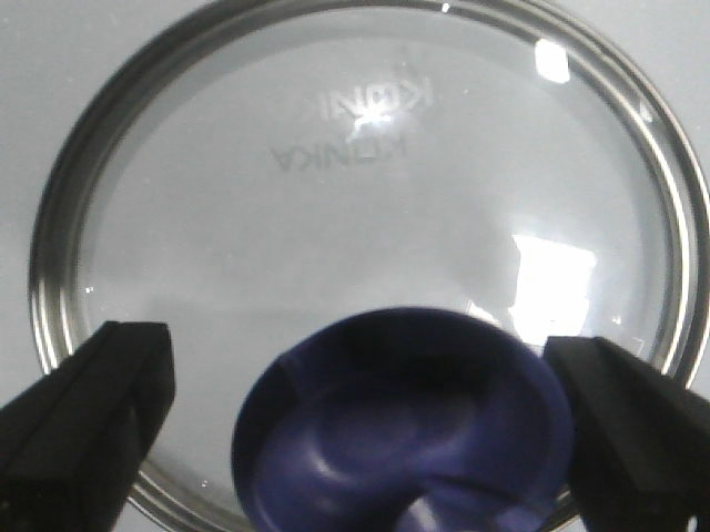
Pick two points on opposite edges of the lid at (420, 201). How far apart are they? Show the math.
Physical size ≈ 17.5 cm
Edge pixels: (36, 333), (671, 116)
Size in pixels = √((671 - 36)² + (333 - 116)²) = 671 px
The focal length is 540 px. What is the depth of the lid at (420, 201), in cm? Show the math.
Depth = focal length · physical size / size in pixels = 540 · 17.5 / 671 = 14.1 cm
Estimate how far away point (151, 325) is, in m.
0.100
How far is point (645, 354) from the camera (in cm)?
16.1
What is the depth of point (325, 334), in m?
0.091
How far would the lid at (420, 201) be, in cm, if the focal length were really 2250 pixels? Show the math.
Depth = focal length · physical size / size in pixels = 2250 · 17.5 / 671 = 58.7 cm
